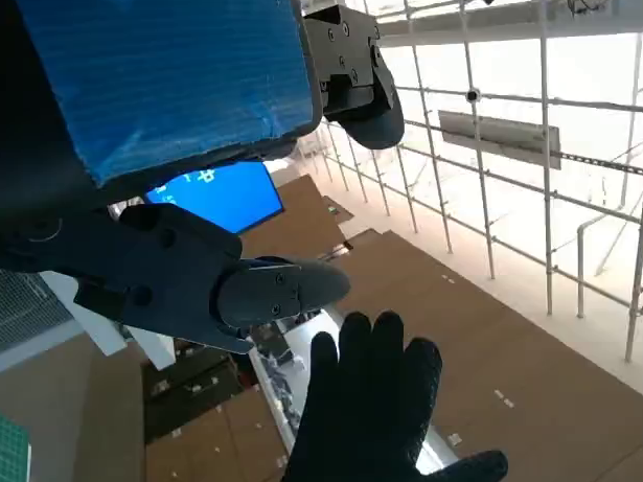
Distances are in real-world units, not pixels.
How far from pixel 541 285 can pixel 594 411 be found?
1355mm

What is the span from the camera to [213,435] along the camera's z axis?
2.64 meters

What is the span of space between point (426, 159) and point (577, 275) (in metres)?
1.75

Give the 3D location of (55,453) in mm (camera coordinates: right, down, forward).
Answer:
(-1197, 957, 1825)

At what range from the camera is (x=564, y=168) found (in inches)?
110.41

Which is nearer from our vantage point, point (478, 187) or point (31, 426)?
point (31, 426)

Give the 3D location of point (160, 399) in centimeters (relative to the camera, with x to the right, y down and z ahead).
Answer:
(-120.7, 119.2, 304.8)

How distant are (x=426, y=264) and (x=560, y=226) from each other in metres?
1.09

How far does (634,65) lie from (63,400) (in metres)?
3.45

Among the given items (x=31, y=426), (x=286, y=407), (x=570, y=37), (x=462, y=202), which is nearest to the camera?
(x=31, y=426)

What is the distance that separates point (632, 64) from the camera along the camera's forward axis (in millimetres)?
2155

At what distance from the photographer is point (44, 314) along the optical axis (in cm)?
129.4

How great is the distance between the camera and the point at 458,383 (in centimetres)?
250.8

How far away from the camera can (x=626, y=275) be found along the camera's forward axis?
8.989ft

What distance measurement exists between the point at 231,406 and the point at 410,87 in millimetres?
3161

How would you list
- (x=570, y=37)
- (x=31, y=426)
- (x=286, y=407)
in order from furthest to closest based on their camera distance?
(x=286, y=407) → (x=570, y=37) → (x=31, y=426)

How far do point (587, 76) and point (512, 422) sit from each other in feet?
6.67

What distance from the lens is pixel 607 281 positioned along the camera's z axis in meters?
2.87

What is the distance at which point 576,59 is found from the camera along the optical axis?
7.855 ft

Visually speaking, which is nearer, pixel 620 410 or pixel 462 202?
pixel 620 410

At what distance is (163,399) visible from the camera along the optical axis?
3041 mm

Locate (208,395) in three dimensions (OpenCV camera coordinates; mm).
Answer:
(-821, 1126, 2962)

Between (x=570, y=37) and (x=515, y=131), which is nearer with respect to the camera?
(x=570, y=37)
